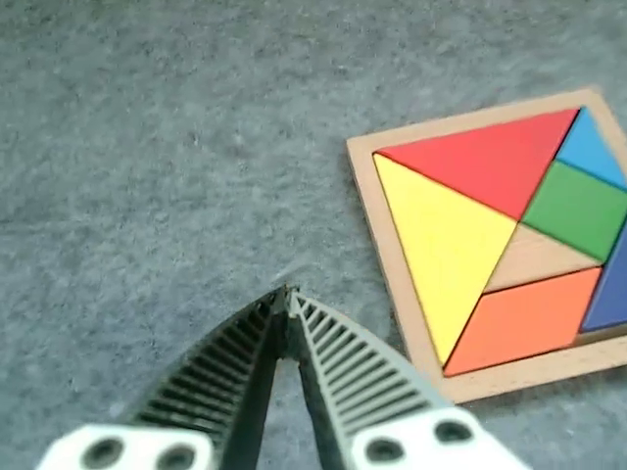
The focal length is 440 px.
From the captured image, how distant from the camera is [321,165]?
8.21 inches

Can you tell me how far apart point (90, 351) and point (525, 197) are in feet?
0.625

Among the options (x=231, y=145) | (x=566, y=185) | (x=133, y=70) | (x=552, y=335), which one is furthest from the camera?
(x=133, y=70)

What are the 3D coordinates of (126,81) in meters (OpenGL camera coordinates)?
(-0.102, 0.084, -0.244)

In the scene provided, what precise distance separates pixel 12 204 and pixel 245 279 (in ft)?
0.419

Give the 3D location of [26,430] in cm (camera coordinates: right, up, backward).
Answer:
(-11.4, -7.7, -17.5)

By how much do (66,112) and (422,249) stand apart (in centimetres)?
20.1

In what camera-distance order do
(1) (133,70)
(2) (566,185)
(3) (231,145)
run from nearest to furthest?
(2) (566,185)
(3) (231,145)
(1) (133,70)

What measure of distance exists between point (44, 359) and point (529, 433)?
0.191 m

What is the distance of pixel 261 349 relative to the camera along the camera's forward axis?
10.3 cm

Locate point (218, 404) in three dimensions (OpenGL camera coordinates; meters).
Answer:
(-0.018, -0.033, -0.086)

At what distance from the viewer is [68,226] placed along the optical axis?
21.0 cm

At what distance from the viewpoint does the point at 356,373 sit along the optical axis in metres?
0.092

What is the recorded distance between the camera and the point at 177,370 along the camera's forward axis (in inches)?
3.64

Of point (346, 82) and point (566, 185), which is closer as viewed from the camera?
point (566, 185)

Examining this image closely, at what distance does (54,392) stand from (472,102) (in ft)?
0.738

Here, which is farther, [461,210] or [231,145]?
[231,145]

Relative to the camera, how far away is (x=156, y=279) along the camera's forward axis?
0.635 feet

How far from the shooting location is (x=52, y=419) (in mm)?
175

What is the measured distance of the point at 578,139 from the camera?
0.192 meters

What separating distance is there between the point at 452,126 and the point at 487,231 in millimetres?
54

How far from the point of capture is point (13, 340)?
7.49 inches

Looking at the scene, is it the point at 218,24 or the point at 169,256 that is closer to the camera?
the point at 169,256
